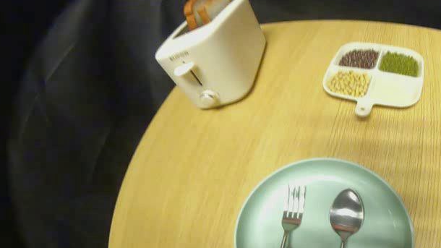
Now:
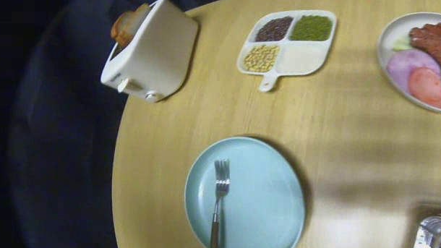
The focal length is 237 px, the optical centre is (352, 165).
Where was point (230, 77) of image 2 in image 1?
[309, 97]
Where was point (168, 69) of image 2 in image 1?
[237, 71]
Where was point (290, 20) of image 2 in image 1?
[376, 53]
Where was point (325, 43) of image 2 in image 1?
[418, 80]
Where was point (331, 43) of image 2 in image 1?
[423, 81]
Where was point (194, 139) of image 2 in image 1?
[255, 158]
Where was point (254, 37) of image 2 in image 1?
[339, 62]
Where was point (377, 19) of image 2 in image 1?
out of view
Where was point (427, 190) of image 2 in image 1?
out of view
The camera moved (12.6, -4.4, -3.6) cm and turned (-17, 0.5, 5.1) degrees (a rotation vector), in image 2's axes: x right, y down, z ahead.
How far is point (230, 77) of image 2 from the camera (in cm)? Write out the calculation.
Match in image 1: (309, 97)
Lens distortion: too large to triangulate
Estimated depth ≈ 34.7 cm
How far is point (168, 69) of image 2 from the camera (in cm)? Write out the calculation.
Match in image 1: (237, 71)
Lens distortion: too large to triangulate
Estimated depth ≈ 29.6 cm
